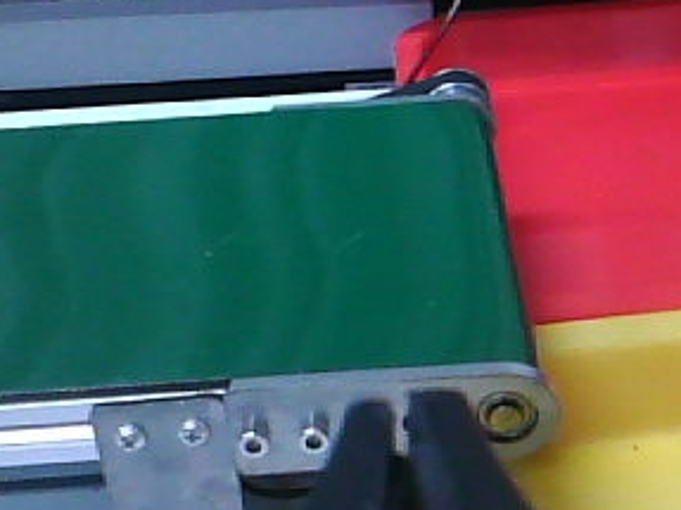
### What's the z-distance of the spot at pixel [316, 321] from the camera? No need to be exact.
The camera is 31 centimetres from the spot at pixel [316, 321].

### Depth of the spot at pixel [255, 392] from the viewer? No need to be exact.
Close to 29 centimetres.

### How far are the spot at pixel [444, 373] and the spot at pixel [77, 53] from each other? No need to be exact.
Looks like 37 centimetres.

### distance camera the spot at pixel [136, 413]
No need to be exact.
I'd say 29 centimetres.

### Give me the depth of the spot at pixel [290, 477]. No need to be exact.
Looks like 31 centimetres.

